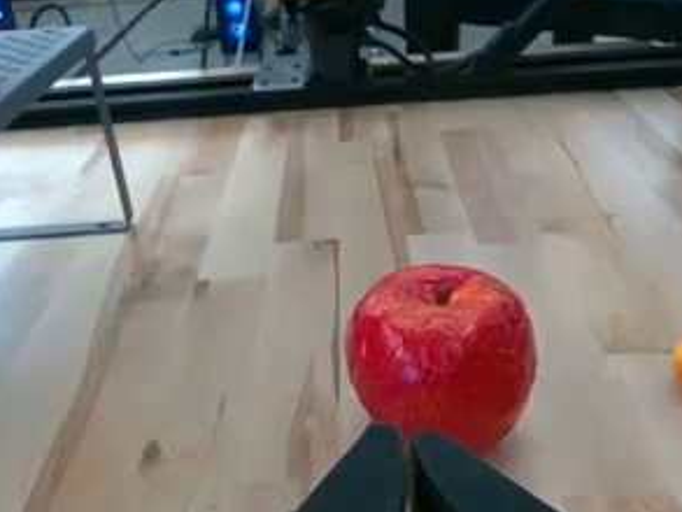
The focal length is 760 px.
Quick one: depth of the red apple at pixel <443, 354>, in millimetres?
It's 286 millimeters away.
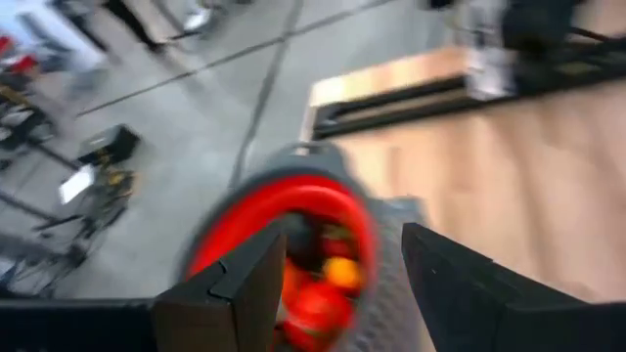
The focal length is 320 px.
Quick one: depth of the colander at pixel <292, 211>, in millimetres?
It's 304 millimeters away.
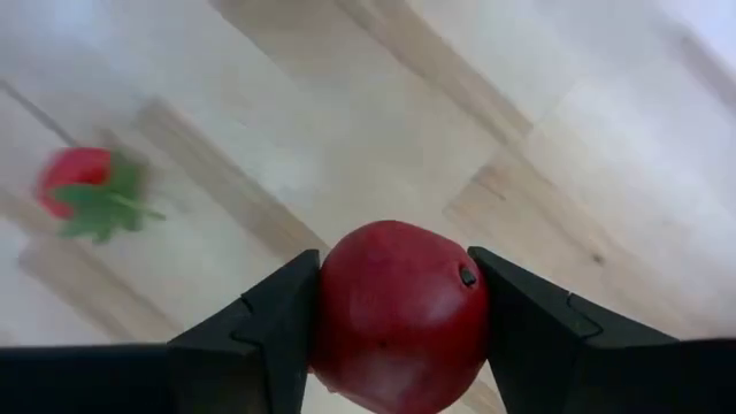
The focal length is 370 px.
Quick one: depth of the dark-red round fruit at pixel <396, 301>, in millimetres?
It's 78 millimeters away.
